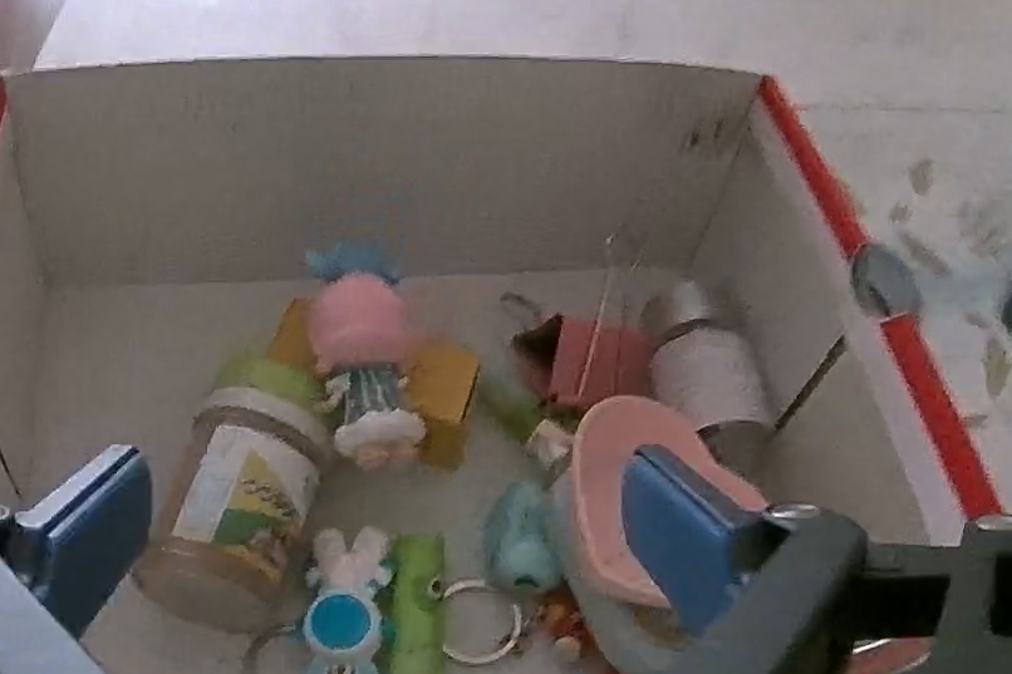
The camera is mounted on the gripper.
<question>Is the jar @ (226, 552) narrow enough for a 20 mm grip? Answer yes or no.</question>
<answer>No.</answer>
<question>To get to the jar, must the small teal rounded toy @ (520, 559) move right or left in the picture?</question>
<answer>Left.</answer>
